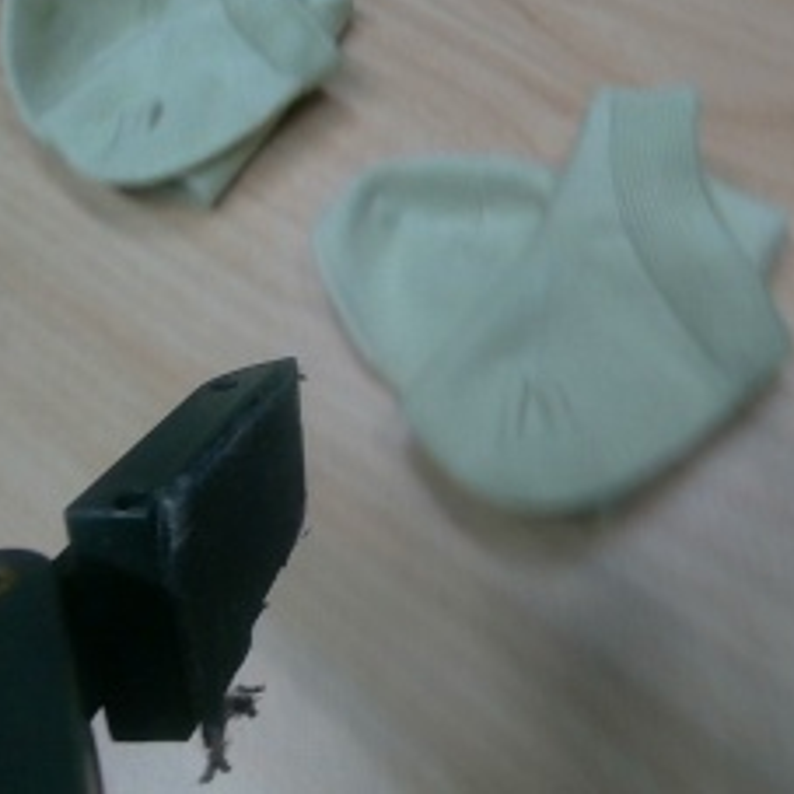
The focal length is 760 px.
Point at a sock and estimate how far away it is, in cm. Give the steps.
Position in the image: (166, 50)
Endpoints: (8, 78), (320, 78)
Apparent size = 320 - 8 = 312 px
Real size ≈ 8.2 cm
Distance from the camera = focal length · real size / apparent size = 760 · 8.2 / 312 = 20.0 cm
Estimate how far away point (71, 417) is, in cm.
16.5
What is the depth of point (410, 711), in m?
0.13
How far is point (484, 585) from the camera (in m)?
0.14
